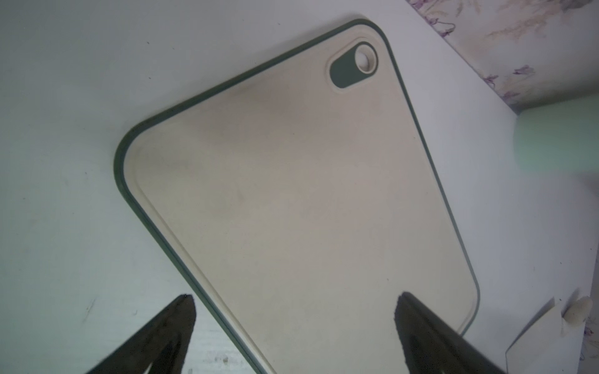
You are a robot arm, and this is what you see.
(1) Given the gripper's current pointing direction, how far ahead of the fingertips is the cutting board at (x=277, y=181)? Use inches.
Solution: Approximately 4.5 inches
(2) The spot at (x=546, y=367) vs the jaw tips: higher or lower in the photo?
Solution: Lower
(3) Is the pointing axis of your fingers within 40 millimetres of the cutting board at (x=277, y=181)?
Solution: Yes
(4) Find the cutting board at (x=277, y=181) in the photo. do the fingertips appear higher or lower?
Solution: Lower
